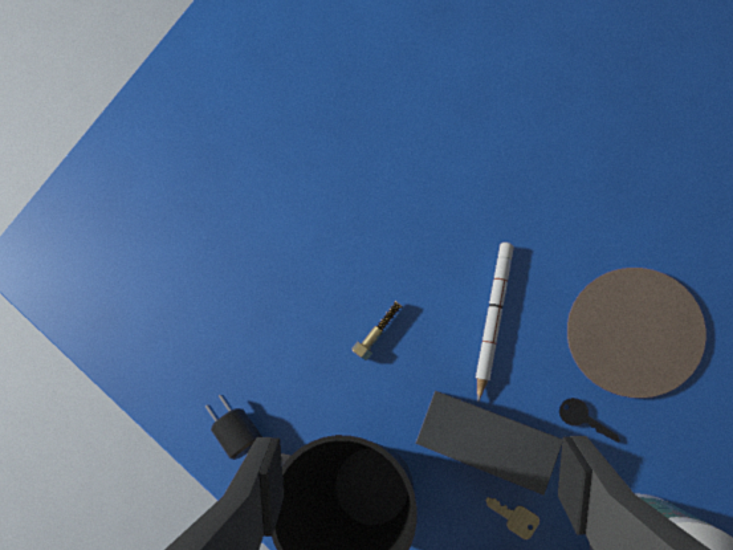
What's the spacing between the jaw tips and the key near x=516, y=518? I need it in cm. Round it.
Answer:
26 cm
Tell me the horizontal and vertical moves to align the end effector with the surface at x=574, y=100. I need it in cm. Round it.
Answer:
13 cm to the right, 12 cm up
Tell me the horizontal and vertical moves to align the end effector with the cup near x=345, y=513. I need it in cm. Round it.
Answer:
4 cm to the left, 16 cm down
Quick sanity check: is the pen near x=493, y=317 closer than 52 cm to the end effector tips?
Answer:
yep
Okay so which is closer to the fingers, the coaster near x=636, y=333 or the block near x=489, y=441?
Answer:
the block
